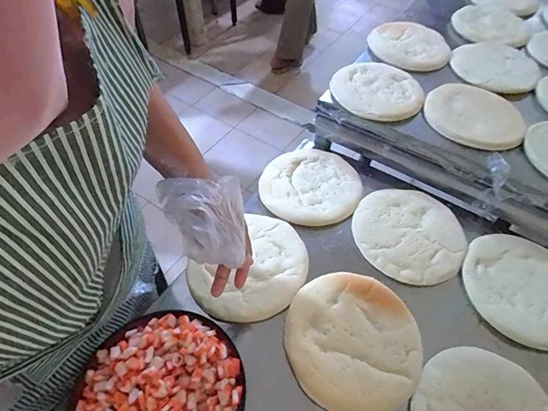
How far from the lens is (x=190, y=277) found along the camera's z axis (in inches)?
23.30

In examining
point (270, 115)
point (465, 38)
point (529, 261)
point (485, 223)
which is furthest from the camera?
point (270, 115)

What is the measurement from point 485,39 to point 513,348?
811mm

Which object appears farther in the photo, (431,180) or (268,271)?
(431,180)

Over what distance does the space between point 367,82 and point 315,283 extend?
0.481 metres

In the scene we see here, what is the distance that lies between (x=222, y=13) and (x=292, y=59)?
25.38 inches

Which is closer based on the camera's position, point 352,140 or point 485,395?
point 485,395

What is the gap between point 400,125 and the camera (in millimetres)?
747

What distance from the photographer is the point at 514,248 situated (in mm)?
651

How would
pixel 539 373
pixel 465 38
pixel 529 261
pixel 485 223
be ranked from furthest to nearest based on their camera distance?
pixel 465 38, pixel 485 223, pixel 529 261, pixel 539 373

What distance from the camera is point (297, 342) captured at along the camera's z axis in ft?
1.709

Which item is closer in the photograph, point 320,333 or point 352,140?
point 320,333

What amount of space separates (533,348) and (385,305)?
0.760 ft

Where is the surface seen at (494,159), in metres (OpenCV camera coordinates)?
(0.427, -0.089, 0.701)

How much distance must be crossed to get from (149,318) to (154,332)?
1.14 inches

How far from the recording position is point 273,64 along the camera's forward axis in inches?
89.09

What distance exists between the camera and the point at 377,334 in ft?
1.760

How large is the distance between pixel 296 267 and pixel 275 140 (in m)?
1.297

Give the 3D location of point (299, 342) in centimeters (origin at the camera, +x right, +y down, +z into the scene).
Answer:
(3.6, 19.8, 52.1)

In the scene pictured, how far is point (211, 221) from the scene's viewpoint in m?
0.385

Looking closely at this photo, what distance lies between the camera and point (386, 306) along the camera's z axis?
1.861 ft

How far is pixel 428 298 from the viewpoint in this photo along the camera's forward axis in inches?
23.31

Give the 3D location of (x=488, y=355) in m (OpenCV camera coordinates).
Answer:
(0.321, 0.224, 0.541)
